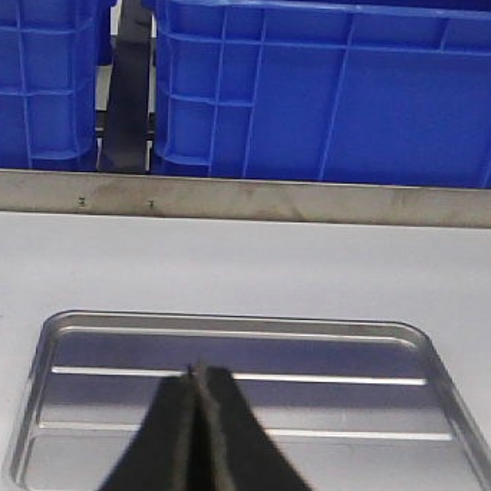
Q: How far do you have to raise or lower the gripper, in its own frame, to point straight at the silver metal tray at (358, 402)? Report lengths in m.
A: Move 0.156 meters down.
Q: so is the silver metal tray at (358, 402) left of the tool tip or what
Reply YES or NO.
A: NO
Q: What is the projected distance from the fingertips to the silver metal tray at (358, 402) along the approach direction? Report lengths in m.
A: Looks like 0.238 meters.
